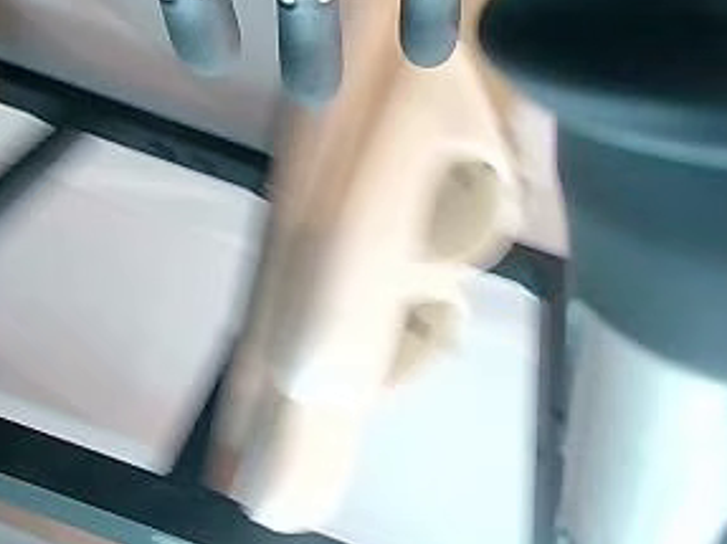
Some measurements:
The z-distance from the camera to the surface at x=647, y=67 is 2 in.
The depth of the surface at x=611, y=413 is 3 in.
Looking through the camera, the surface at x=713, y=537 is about 4 in away.
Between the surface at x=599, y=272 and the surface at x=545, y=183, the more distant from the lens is the surface at x=545, y=183.
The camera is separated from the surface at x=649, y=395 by 3 in.
